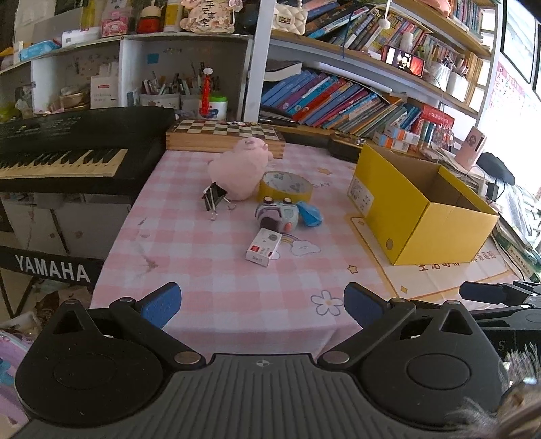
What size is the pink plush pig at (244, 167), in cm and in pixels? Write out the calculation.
Physical span ≈ 9.7 cm
Edges: (219, 186), (269, 151)
Apparent span = √((269 − 219)² + (186 − 151)²) = 61 px
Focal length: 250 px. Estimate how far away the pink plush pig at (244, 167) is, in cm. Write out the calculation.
Distance from the camera = focal length × physical span ÷ apparent span = 250 × 9.7 ÷ 61 = 39.8 cm
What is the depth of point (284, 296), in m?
0.277
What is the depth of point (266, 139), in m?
0.572
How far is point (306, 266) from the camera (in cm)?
32.1
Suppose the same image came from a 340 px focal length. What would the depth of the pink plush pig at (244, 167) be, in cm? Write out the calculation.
Distance from the camera = focal length × physical span ÷ apparent span = 340 × 9.7 ÷ 61 = 54.1 cm
